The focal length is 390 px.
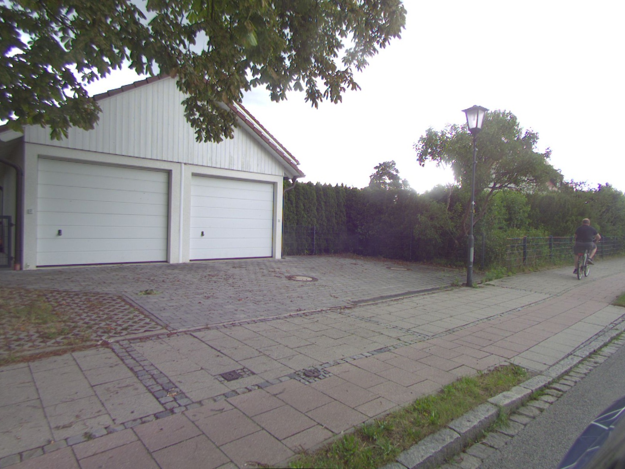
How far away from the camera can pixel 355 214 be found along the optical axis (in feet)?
52.9

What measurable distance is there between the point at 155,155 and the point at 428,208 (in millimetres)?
9254

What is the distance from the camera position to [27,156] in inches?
295

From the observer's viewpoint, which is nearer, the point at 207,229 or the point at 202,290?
the point at 202,290

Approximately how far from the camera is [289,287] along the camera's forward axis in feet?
25.5

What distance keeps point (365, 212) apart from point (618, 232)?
15.5 m

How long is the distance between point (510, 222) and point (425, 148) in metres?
5.28

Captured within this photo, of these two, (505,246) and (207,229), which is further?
(505,246)

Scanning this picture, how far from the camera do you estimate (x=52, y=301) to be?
5.41m

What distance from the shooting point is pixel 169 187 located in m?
9.66

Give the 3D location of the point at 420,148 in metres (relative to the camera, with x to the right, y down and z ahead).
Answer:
(3.98, -3.05, 14.47)

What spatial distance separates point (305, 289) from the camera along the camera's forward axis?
25.4 ft

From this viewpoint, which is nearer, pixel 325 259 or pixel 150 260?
pixel 150 260

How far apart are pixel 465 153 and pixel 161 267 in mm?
8524

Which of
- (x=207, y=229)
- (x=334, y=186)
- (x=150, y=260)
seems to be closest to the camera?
(x=150, y=260)

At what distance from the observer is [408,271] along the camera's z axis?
36.8ft

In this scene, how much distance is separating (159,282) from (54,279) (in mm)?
1829

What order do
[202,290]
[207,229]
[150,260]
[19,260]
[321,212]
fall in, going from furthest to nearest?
[321,212] → [207,229] → [150,260] → [19,260] → [202,290]

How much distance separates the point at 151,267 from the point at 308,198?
7.34 metres

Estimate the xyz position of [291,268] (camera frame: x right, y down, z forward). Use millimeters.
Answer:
(-551, 859, 10122)

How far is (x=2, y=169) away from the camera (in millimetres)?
11872

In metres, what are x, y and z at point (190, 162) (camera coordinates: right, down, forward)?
(-3.18, -1.79, 9.89)

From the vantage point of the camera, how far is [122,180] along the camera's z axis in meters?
8.94
